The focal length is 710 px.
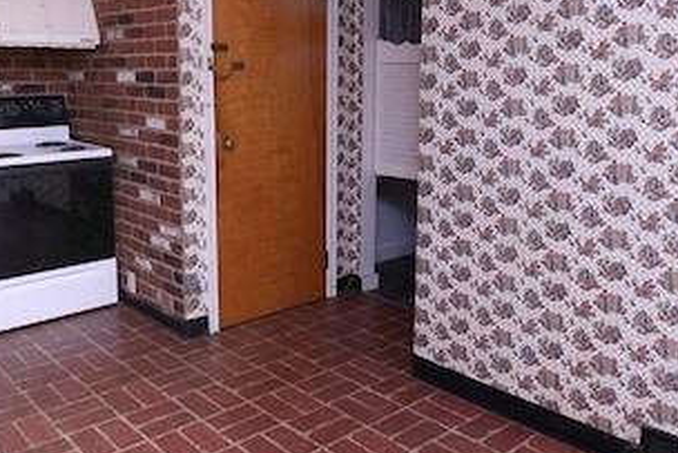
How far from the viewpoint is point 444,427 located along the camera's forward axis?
9.64 ft

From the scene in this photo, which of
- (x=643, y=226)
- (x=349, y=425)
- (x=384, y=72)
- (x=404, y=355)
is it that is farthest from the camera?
(x=384, y=72)

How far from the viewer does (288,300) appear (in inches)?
170

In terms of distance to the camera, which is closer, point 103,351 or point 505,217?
point 505,217

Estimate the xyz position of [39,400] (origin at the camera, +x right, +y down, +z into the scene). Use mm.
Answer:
(-1332, 771, 3125)

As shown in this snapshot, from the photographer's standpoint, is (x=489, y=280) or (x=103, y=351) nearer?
(x=489, y=280)

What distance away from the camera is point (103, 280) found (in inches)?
166

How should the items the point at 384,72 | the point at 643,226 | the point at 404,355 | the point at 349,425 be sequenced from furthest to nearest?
the point at 384,72 → the point at 404,355 → the point at 349,425 → the point at 643,226

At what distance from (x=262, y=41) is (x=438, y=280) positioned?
1.69m

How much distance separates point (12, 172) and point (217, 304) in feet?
4.26

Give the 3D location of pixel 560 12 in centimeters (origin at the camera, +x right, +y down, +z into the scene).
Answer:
(82, -79, 261)

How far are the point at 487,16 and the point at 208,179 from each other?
1.72 metres

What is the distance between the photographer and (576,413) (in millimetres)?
2765

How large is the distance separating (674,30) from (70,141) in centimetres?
353

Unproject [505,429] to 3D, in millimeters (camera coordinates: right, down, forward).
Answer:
(681, 834, 2926)

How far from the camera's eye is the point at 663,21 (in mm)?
2342

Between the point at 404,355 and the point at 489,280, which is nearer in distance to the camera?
the point at 489,280

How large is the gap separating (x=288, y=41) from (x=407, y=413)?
2185 mm

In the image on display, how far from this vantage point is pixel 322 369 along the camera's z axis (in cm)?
348

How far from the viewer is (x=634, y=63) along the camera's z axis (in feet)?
7.97

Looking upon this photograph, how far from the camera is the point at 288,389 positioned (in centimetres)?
327

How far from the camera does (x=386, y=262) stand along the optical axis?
534 cm

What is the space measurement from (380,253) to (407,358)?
1.75 meters
